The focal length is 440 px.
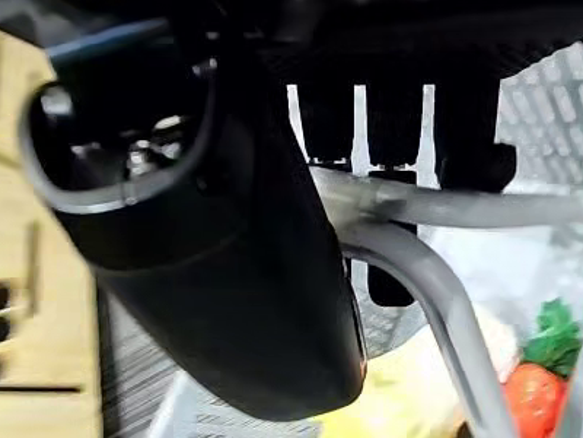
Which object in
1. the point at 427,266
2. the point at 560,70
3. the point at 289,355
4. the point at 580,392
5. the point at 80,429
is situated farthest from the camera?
the point at 80,429

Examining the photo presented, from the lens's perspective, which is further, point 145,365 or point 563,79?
point 145,365

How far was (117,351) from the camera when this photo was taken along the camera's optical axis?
2.895ft

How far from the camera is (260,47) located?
6.2 centimetres

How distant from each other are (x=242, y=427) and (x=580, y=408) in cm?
24.0

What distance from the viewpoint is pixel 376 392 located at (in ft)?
1.017

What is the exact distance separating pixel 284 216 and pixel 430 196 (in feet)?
0.181

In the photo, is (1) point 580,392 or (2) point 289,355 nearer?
(2) point 289,355

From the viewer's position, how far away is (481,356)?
114mm

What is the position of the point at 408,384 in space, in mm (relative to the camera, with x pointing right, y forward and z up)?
(83, 305, -117)

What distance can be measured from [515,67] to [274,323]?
6.4 cm

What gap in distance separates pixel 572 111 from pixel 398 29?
0.966 ft

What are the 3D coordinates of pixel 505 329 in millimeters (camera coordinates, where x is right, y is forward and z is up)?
(156, 304, -80)

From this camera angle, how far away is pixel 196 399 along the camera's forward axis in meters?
0.321

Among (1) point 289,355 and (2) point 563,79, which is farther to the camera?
(2) point 563,79

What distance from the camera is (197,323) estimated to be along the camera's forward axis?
0.069 meters

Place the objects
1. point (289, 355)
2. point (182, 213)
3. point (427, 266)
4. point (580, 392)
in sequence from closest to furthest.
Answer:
point (182, 213), point (289, 355), point (427, 266), point (580, 392)

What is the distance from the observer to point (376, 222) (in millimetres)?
105

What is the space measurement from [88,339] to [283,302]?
34.38 inches

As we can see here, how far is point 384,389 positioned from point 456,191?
0.785 feet

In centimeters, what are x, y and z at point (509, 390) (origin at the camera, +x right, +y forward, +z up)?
(15.3, 29.2, -12.0)

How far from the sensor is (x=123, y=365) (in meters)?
0.874

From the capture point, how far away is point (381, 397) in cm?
30.7
